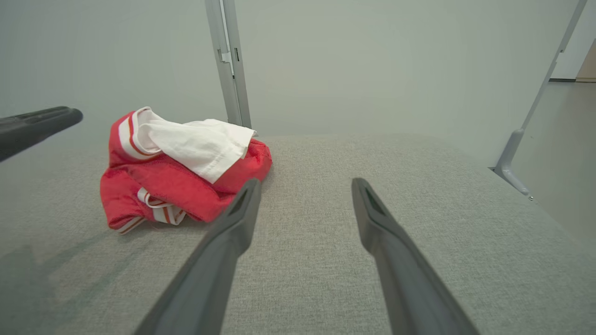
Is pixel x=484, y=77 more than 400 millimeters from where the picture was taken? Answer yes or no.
Yes
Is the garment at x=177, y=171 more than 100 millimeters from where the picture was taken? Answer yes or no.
Yes
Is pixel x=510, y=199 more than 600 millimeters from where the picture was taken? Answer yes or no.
No
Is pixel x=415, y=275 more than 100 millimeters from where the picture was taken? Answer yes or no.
No
